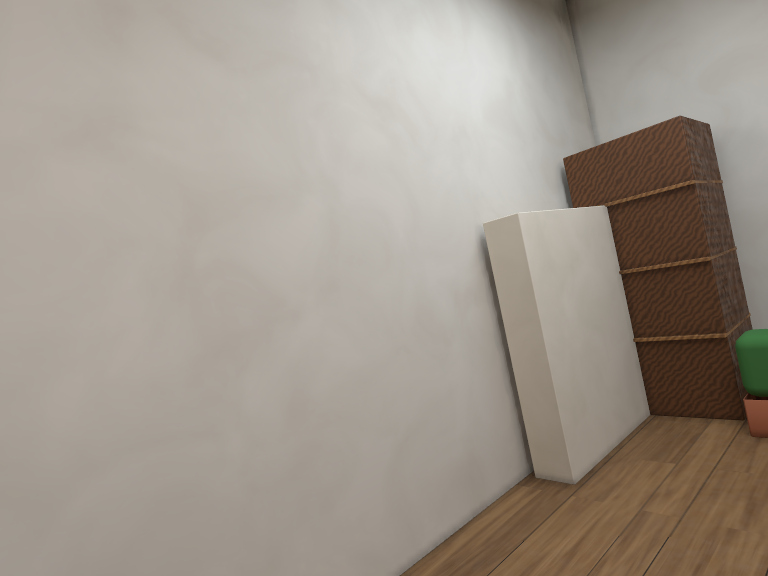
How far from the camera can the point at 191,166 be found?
4.687ft

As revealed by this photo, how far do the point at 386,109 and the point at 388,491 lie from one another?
1537mm

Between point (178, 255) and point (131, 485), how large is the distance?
622 mm

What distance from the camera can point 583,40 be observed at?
3.33 meters

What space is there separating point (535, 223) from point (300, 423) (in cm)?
139.6

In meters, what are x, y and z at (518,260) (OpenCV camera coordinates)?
(0.614, -0.125, 2.157)

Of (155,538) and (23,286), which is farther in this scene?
(155,538)

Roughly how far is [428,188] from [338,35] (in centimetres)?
72.0

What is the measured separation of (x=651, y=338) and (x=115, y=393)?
2633 millimetres

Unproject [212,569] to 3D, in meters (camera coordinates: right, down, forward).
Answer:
(-0.475, 0.780, 1.311)

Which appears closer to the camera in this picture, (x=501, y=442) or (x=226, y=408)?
(x=226, y=408)

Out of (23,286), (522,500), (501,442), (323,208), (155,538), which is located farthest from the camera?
(501,442)

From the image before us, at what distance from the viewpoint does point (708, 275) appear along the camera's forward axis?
2.44 meters

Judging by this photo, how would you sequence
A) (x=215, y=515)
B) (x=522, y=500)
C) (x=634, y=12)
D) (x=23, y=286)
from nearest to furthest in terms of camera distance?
1. (x=23, y=286)
2. (x=215, y=515)
3. (x=522, y=500)
4. (x=634, y=12)

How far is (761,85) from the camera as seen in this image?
266.7 centimetres

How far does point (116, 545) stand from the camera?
1173 millimetres

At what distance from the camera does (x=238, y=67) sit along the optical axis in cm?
158.0

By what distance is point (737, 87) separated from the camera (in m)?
2.75

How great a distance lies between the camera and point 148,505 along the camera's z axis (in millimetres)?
1230

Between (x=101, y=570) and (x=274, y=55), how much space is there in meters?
1.63

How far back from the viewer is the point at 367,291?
5.943 feet

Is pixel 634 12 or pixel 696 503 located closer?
pixel 696 503

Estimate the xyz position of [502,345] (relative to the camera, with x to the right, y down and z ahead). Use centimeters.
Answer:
(58.3, 28.3, 232.6)
